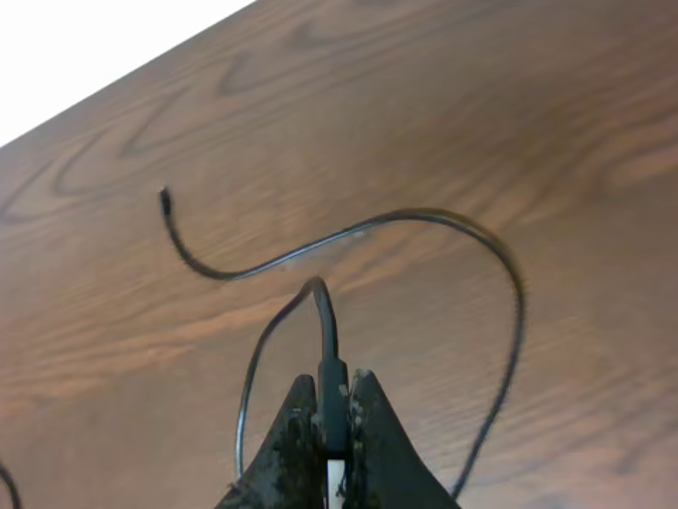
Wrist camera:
For the surface at <115, 153> versus the surface at <548, 167>, the deeper object is the surface at <115, 153>.
Looking at the surface at <564, 436> and the surface at <96, 239>, what sits nearer the lens is the surface at <564, 436>.
The estimated distance from the surface at <115, 153> to the surface at <464, 248> is 40.2 cm.
The camera is separated from the surface at <464, 248> by 36.7 cm.
From the surface at <485, 218> to the surface at <564, 436> it is 16.5 cm.
The depth of the surface at <485, 218> is 36.7 cm.
From the viewpoint of this photo, the surface at <263, 270> is 41.8 cm away.
